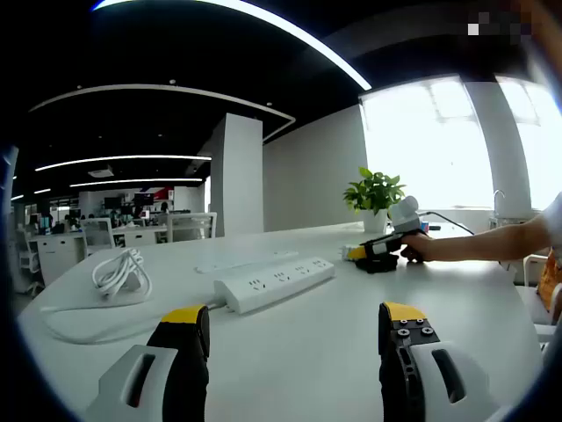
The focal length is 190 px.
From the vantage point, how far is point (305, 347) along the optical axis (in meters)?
0.15

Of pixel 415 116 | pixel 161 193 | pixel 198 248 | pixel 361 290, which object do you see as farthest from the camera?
pixel 161 193

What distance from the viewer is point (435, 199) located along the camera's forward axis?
1.68m

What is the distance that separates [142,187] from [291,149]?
444.6 centimetres

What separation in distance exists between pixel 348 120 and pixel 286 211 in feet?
6.28

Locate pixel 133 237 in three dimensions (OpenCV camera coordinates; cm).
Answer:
(-182.6, 18.6, 160.4)

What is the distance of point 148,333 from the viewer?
13.7 centimetres

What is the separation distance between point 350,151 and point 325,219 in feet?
3.58

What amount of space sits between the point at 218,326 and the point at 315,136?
308.4 cm

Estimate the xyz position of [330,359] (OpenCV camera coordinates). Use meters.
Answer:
(0.037, 0.122, 0.130)

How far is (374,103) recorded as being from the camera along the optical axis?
2.11 metres

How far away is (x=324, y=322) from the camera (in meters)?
0.19

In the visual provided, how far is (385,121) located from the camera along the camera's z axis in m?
2.06

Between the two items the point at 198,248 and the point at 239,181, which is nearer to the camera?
the point at 198,248

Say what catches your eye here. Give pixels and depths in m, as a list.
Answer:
- white power strip (274, 283): 0.258 m
- potted green plant (375, 200): 0.870 m
- white desk (334, 352): 0.139 m

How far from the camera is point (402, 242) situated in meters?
0.35

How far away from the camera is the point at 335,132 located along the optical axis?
100.32 inches

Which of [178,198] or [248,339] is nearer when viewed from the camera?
[248,339]
